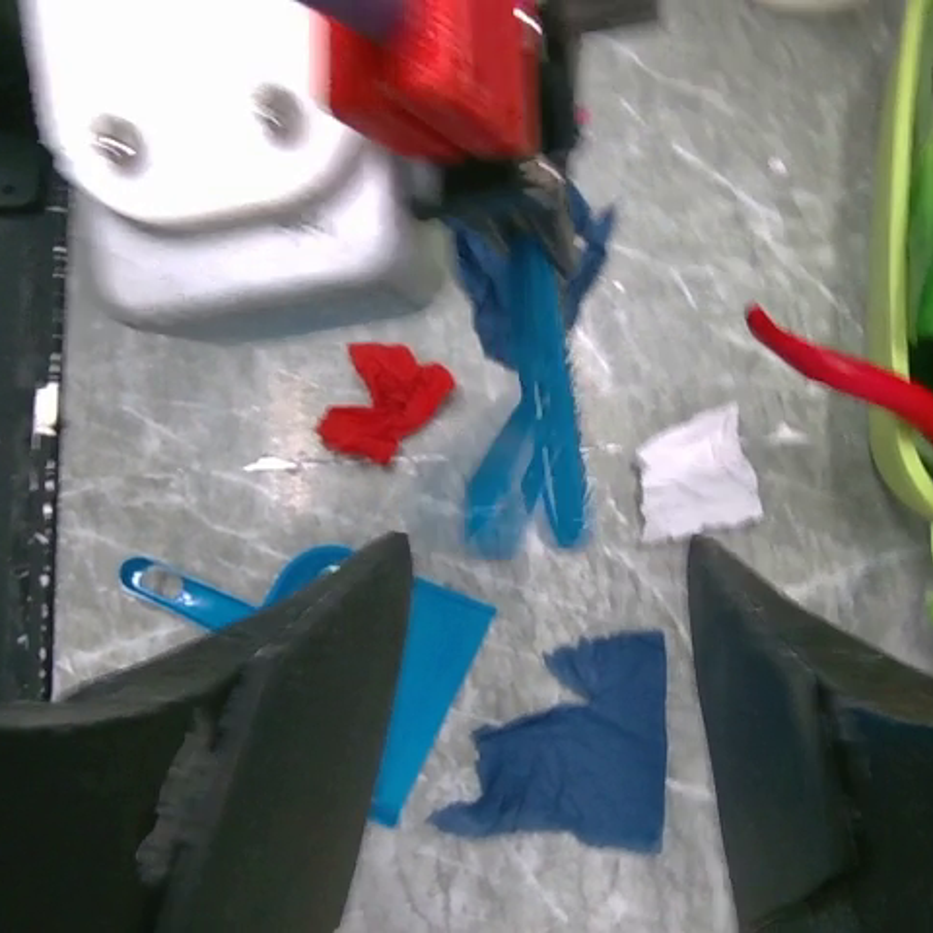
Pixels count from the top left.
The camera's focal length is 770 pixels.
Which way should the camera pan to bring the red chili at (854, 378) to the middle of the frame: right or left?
Right

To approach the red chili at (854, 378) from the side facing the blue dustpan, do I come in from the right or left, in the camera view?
Left

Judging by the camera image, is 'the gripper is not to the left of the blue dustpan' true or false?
True

